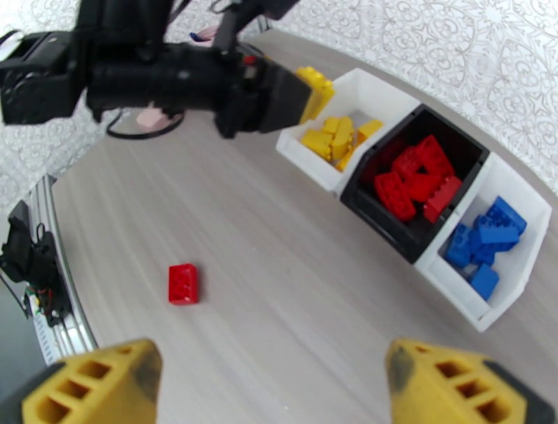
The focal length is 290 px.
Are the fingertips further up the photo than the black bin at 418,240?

no

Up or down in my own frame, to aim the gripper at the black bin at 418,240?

down

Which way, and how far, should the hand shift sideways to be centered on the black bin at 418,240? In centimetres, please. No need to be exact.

15 centimetres to the right

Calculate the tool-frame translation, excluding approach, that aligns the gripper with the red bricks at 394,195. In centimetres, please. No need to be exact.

15 centimetres to the right / 5 centimetres down

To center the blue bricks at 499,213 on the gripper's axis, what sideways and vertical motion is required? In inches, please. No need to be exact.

12 inches to the right / 2 inches down

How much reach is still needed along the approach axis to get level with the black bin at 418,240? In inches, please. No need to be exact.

7 inches

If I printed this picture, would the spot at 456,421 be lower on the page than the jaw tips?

yes

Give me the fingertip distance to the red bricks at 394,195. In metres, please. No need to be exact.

0.31 metres

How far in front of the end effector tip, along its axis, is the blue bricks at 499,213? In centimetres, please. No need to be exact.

21 centimetres

